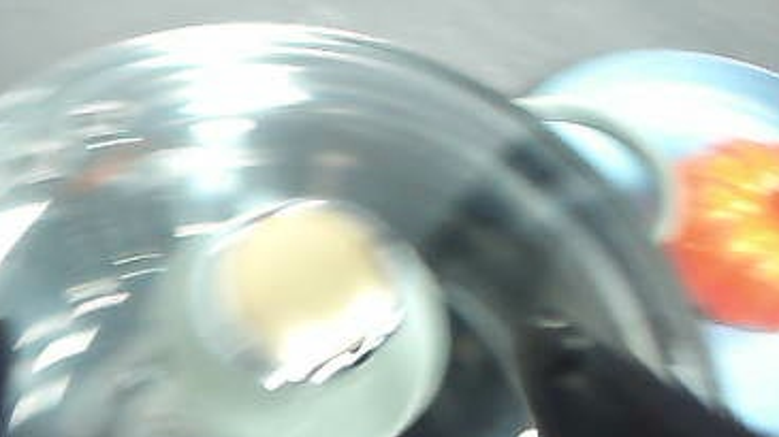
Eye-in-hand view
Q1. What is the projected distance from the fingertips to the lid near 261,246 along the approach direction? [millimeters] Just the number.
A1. 85

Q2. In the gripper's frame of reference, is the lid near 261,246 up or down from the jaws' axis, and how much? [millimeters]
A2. down 26

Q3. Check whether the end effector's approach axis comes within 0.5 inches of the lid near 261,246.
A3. Nope

